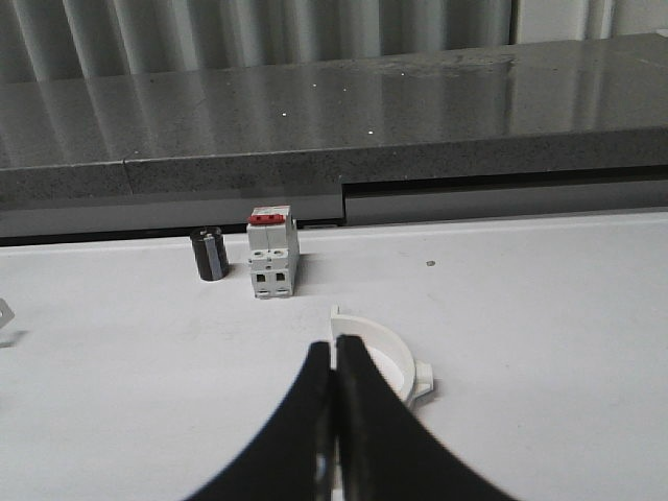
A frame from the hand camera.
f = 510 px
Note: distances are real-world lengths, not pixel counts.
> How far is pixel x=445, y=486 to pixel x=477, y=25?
Roughly 111.5 centimetres.
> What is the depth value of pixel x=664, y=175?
Roughly 55.0 centimetres.
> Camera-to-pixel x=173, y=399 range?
Roughly 36.7 centimetres.
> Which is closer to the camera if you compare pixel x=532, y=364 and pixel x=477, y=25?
Pixel x=532, y=364.
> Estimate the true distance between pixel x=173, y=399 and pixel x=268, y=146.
Roughly 28.6 centimetres.
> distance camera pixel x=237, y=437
Roughly 33.2 centimetres.
